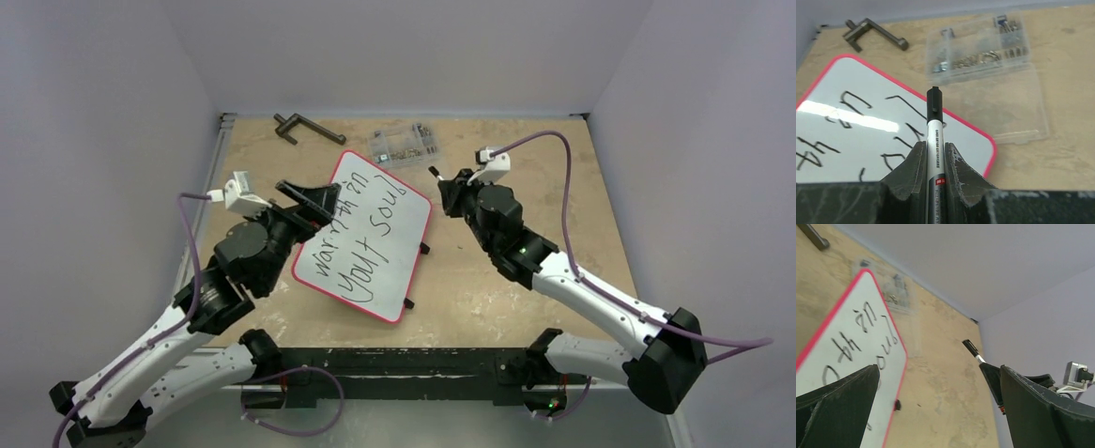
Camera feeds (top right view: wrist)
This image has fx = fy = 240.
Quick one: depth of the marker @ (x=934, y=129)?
Maybe 0.150 m.
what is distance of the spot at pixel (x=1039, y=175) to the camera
Close to 0.359 m.
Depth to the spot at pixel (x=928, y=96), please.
I'd estimate 0.178 m.
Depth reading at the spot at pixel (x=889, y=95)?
0.352 m or so.
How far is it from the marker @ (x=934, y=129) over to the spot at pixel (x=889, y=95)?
Estimated: 0.219 m.
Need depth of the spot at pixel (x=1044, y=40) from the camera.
It's 0.473 m away.
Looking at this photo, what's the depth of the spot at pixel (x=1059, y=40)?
Roughly 0.463 m.
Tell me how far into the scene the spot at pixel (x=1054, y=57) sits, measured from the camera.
Around 0.448 m.
